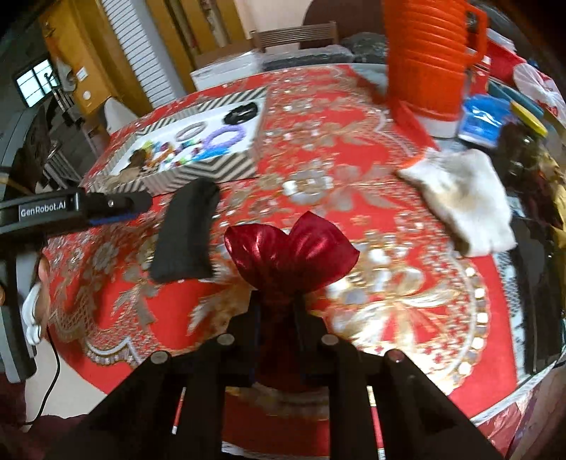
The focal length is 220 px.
Report the point-to-point distance between point (182, 200) and the dark red satin bow at pixel (290, 255). (Unit: m) Just the number. 0.127
What's the distance to the dark red satin bow at pixel (290, 255) from the camera position, in m? Just the number. 0.120
distance from camera to point (182, 200), in m? Just the number. 0.190
Point (412, 131) or point (301, 82), farther from camera? point (301, 82)
Am I right that point (154, 332) is closer to the camera than point (244, 207), or not? Write 1 for yes and 0 for no. 1
